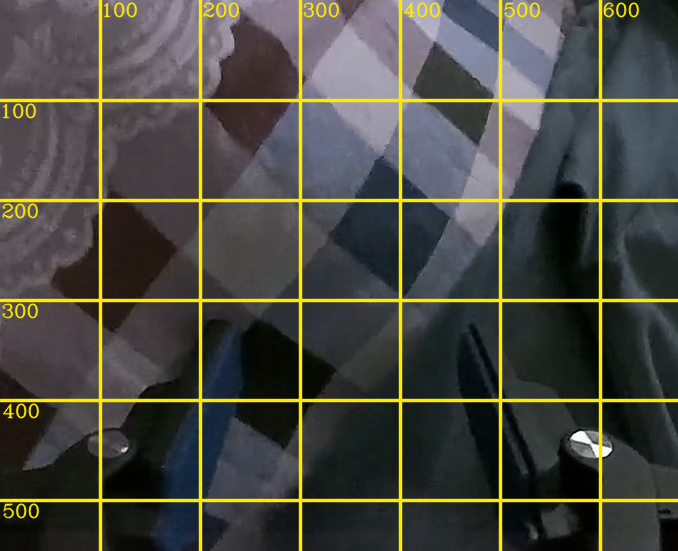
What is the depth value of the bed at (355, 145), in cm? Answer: 13.3 cm.
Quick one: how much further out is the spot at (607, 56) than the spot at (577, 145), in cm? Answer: 3.5 cm.
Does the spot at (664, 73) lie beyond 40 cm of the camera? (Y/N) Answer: N.
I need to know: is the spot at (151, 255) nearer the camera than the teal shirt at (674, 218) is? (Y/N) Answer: Y.
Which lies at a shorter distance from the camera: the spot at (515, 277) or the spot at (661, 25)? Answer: The spot at (515, 277).
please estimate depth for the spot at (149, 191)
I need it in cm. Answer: 11.6 cm.
